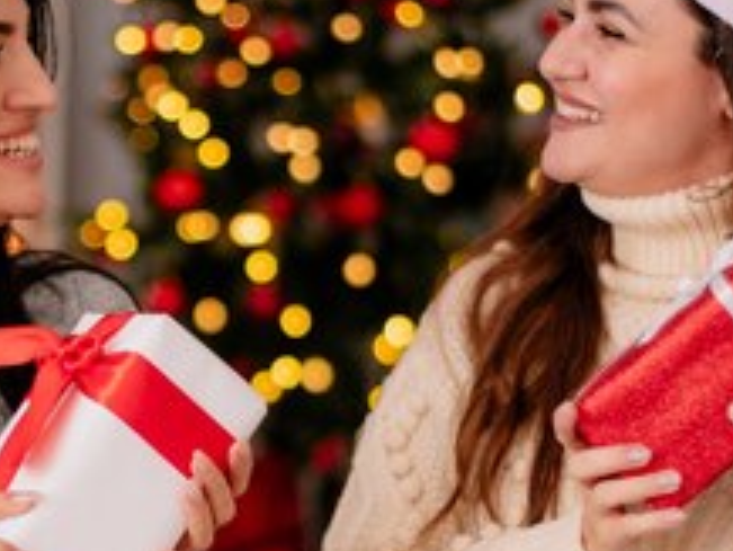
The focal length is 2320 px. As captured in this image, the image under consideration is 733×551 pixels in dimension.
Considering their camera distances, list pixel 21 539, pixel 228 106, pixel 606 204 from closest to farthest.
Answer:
pixel 21 539 → pixel 606 204 → pixel 228 106

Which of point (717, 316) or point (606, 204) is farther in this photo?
point (606, 204)

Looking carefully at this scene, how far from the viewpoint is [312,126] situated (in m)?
4.03

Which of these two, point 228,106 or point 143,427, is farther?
point 228,106

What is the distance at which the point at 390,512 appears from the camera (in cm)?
216

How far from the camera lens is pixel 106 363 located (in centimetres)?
169

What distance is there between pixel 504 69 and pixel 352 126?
0.28 meters

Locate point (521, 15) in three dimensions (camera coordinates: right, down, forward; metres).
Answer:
(0.30, -0.50, 4.56)

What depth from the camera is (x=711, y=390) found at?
1.82 meters

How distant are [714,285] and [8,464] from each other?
1.81ft

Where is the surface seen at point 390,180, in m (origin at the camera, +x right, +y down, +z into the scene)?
(0.04, -0.16, 4.06)

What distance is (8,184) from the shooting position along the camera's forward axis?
2068mm

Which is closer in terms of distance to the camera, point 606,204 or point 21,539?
point 21,539

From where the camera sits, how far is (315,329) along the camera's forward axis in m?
4.05

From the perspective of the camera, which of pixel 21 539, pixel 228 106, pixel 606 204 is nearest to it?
pixel 21 539

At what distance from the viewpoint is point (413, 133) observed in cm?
402

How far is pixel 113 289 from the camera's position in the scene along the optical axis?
89.4 inches

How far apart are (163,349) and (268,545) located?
8.63 ft

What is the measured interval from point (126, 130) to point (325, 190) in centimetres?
37

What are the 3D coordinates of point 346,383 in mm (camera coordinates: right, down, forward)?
(-35, 188, 4037)

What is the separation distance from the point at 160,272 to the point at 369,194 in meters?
0.40

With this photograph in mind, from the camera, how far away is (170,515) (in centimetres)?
172

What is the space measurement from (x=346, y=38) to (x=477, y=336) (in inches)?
74.3
